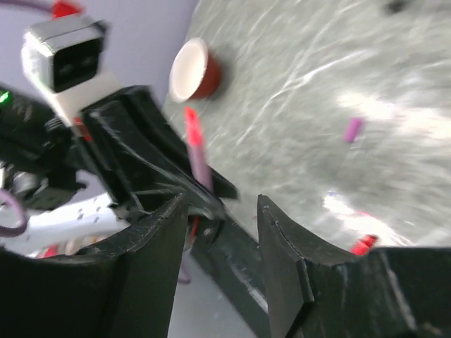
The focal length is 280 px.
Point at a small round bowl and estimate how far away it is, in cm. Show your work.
Pixel: (194, 72)
Edge pixels: (195, 38), (195, 98)
Apparent size = 98 - 38 = 60 px
Physical size ≈ 11.5 cm
Depth = focal length × physical size / apparent size = 280 × 11.5 / 60 = 53.7 cm
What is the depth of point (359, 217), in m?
0.333
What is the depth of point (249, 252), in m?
0.450
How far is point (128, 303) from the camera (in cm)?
6.7
